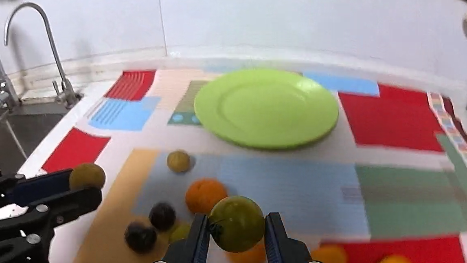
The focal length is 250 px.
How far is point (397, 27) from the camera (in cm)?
36.2
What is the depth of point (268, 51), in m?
0.447
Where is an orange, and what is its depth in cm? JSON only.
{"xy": [204, 195], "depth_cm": 22.6}
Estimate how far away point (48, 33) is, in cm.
35.1
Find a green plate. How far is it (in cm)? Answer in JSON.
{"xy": [314, 117], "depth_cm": 35.2}
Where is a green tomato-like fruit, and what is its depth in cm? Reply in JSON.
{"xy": [238, 228], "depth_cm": 11.1}
